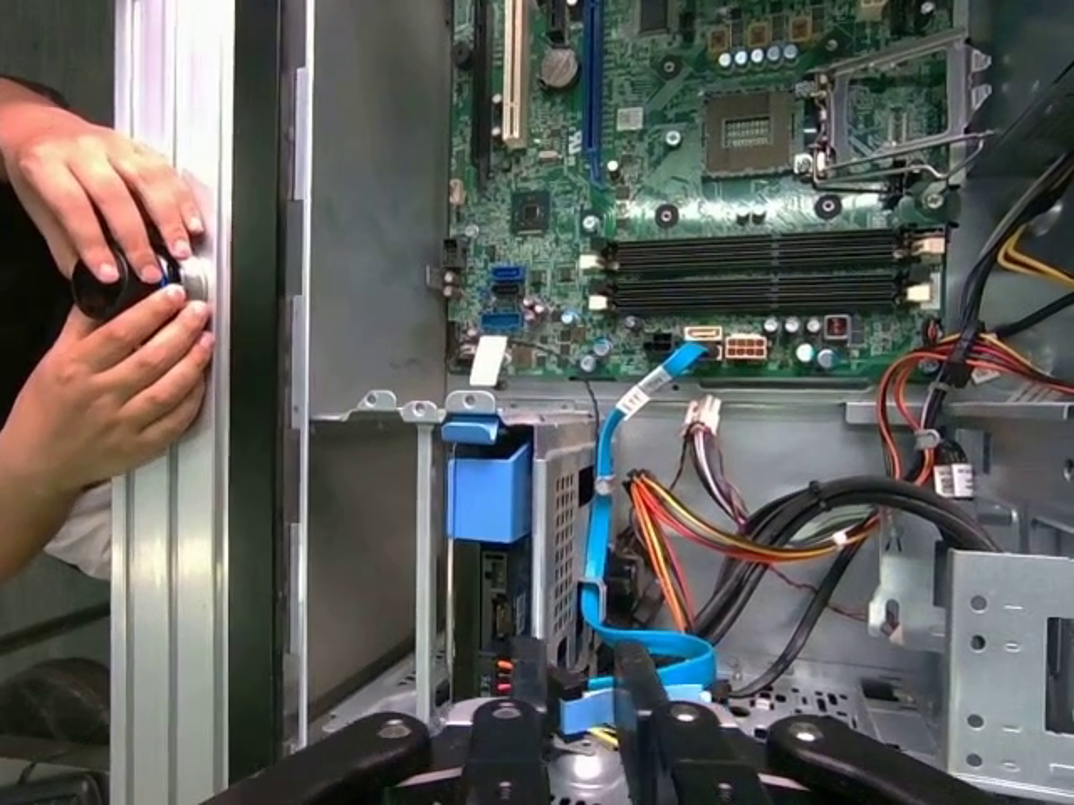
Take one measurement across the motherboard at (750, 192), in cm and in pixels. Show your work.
Real size ≈ 24.3 cm
Endpoints: (448, 192), (947, 192)
Size in pixels = 947 - 448 = 499 px
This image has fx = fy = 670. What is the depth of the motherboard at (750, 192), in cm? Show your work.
Depth = focal length × real size / size in pixels = 670 × 24.3 / 499 = 32.6 cm
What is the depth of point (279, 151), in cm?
21.8
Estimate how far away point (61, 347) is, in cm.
42.5
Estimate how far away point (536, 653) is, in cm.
15.1
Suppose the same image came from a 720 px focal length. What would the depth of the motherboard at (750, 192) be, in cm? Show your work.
Depth = focal length × real size / size in pixels = 720 × 24.3 / 499 = 35.1 cm
